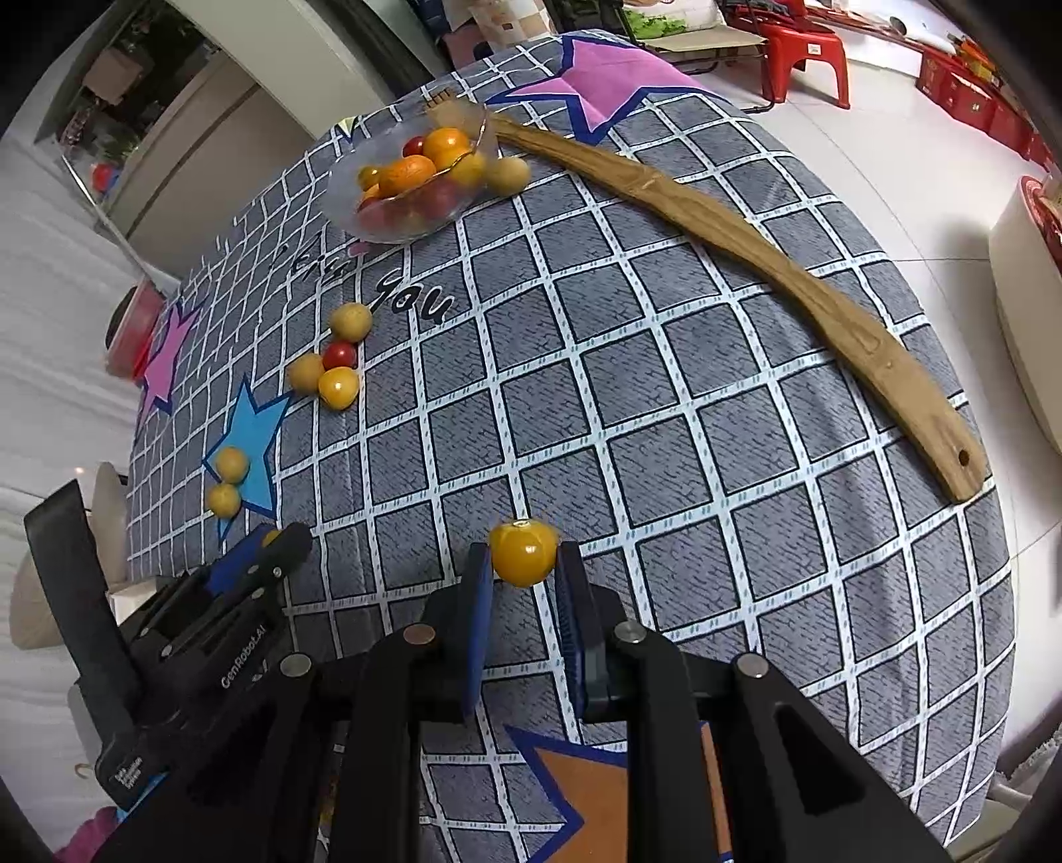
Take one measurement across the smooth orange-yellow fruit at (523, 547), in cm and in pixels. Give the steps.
Physical size ~ 2.0 cm
Endpoints: (523, 519), (523, 587)
Size in the image = 587 - 519 = 68 px
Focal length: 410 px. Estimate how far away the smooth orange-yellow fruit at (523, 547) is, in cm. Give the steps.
Depth = focal length * physical size / size in the image = 410 * 2.0 / 68 = 12.1 cm
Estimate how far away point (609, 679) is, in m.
0.066
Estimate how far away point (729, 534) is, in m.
0.139
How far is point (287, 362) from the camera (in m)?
0.254
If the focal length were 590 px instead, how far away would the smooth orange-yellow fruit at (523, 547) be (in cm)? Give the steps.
Depth = focal length * physical size / size in the image = 590 * 2.0 / 68 = 17.4 cm
